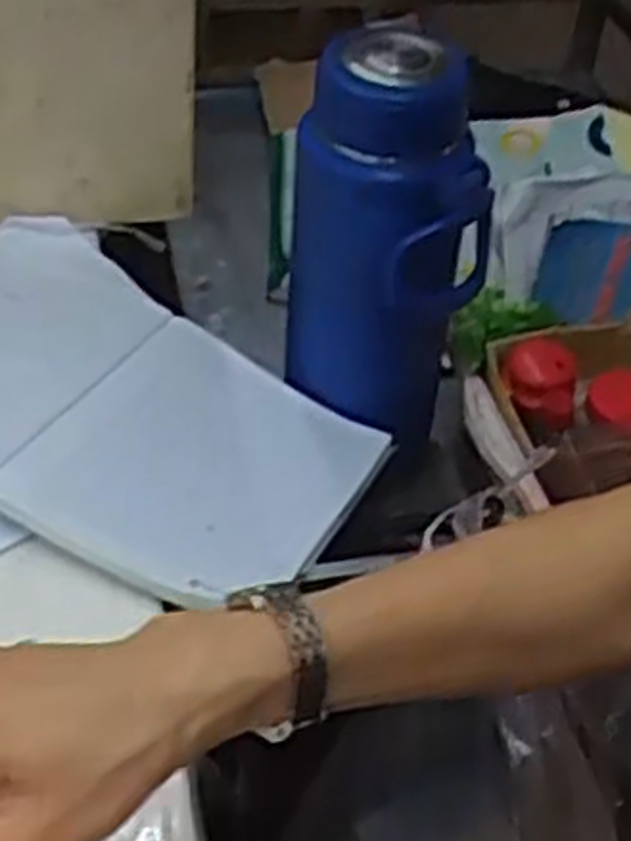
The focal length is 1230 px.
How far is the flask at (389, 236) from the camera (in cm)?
70.8
